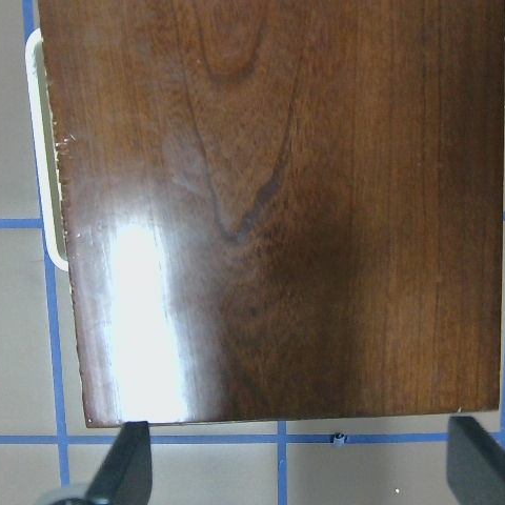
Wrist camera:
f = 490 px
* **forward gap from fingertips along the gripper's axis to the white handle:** 32.9 centimetres.
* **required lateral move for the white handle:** Left.
